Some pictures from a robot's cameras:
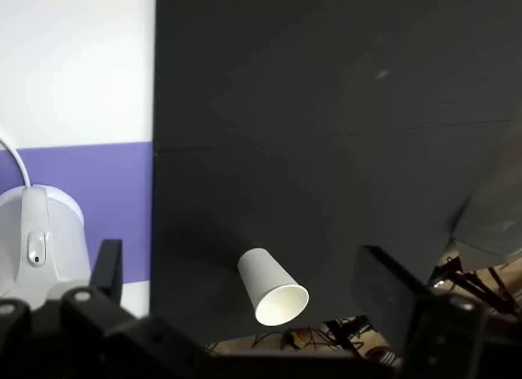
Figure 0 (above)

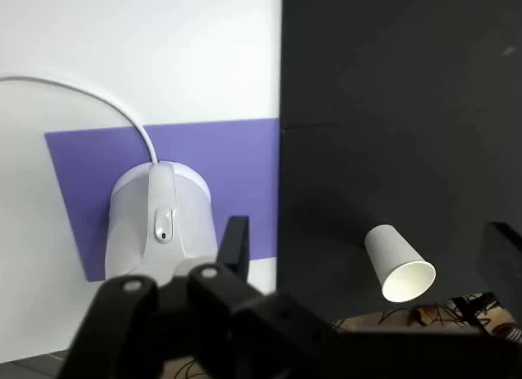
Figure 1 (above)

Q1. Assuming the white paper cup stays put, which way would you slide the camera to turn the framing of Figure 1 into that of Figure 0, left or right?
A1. right

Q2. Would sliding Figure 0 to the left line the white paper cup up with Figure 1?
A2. no

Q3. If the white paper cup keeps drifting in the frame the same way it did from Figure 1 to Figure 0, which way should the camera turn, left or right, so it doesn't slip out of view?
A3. left

